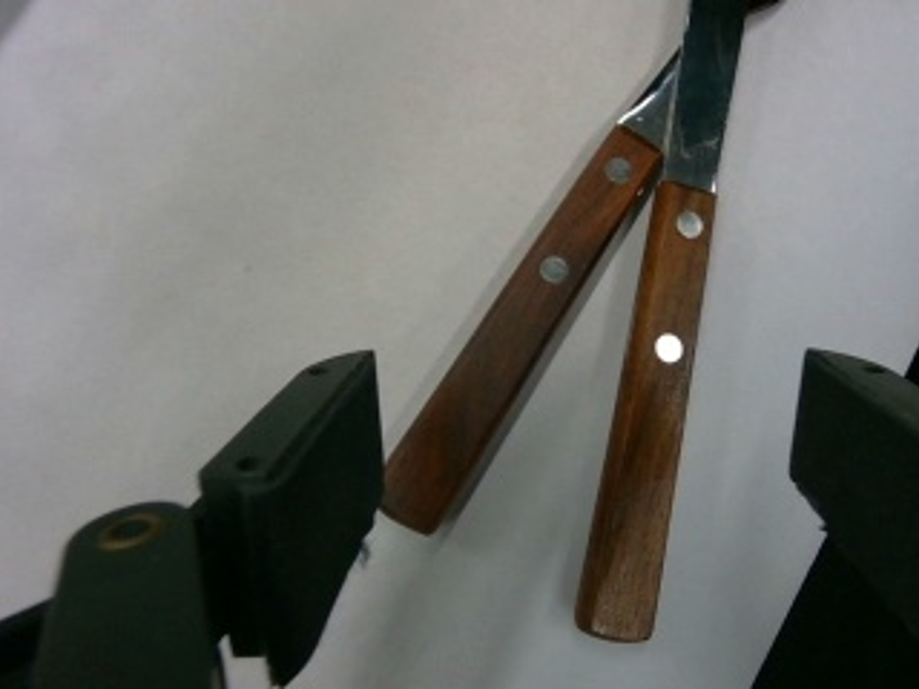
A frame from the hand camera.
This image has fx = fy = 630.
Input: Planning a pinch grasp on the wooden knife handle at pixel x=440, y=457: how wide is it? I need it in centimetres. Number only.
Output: 1.5
